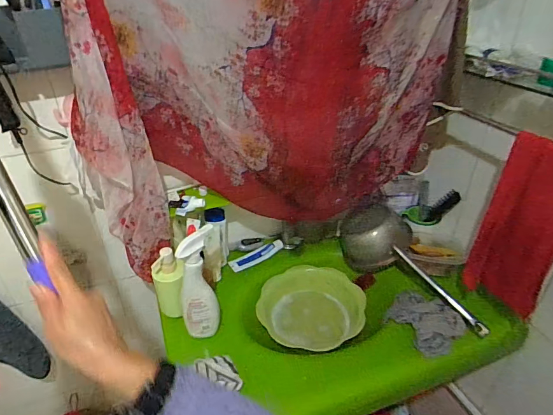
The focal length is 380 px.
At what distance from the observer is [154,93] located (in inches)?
29.48

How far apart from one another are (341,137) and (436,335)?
47.2 centimetres

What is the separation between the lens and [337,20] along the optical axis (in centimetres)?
73.8

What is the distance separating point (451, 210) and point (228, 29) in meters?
0.729

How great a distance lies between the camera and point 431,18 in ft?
2.402

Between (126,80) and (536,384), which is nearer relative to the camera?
(126,80)

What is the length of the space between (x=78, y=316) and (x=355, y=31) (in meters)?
0.687

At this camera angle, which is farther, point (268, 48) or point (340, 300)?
point (340, 300)

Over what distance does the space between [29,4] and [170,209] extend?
0.462 m

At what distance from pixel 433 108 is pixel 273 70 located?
351 mm

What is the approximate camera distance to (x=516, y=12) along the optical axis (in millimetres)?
792

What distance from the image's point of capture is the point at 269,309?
38.86 inches

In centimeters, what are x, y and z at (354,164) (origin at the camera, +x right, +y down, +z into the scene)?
(17.8, -9.9, 88.3)

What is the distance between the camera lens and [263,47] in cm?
75.5

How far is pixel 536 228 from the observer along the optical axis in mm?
711

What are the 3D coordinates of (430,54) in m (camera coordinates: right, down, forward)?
(0.306, -0.306, 0.778)

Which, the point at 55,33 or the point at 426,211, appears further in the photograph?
the point at 426,211

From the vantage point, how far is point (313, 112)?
0.824 m

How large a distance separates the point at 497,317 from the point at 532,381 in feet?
0.522

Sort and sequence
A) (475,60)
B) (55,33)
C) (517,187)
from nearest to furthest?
(55,33) → (517,187) → (475,60)

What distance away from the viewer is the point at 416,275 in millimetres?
936

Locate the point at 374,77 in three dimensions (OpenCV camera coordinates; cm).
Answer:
(19.8, -26.5, 78.7)

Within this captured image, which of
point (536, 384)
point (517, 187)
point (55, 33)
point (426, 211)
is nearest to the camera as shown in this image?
point (55, 33)
